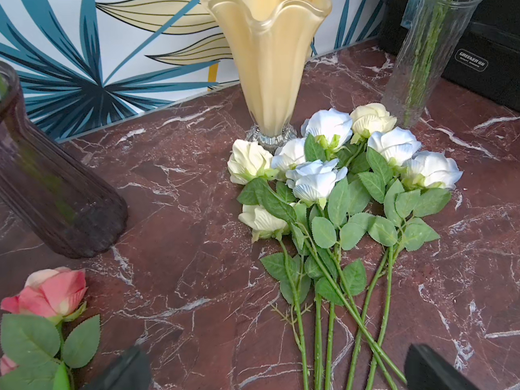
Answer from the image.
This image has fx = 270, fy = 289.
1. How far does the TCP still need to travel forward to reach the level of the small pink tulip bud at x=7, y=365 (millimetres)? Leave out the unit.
117
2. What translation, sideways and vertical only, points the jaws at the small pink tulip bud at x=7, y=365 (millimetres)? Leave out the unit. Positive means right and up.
-281, -181
